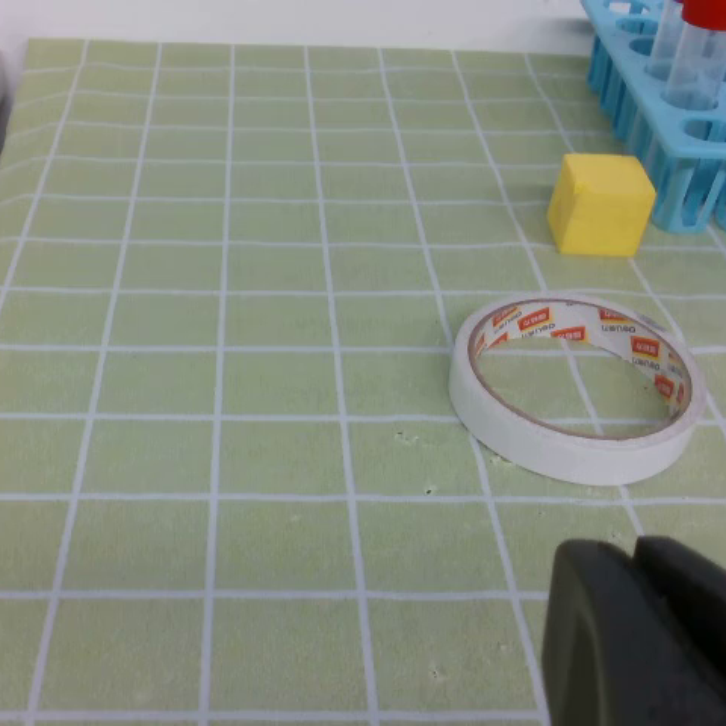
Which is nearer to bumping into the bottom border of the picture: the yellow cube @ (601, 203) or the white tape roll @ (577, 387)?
the white tape roll
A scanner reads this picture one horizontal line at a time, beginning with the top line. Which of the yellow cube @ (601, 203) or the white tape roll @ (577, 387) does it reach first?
the yellow cube
